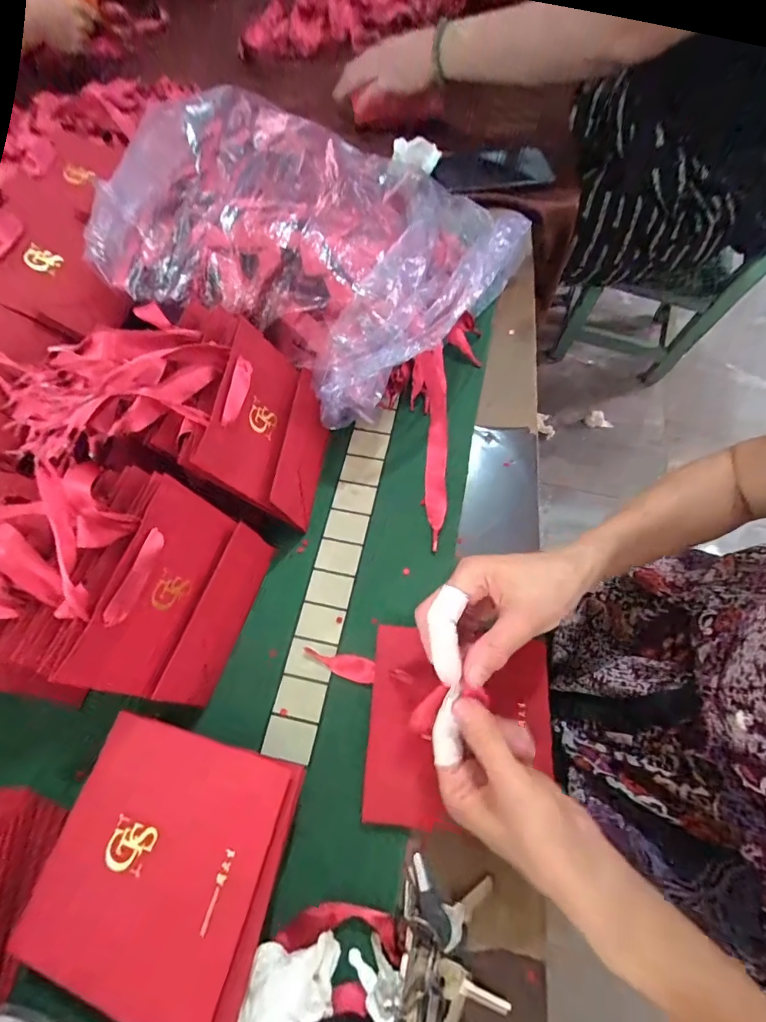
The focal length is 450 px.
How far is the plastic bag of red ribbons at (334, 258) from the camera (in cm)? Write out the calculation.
Opposite edges: (151, 107), (474, 315)
True size ≈ 40.8 cm
Size in pixels = √((474 − 151)² + (315 − 107)²) = 384 px
Distance from the camera = focal length × true size / size in pixels = 450 × 40.8 / 384 = 47.8 cm
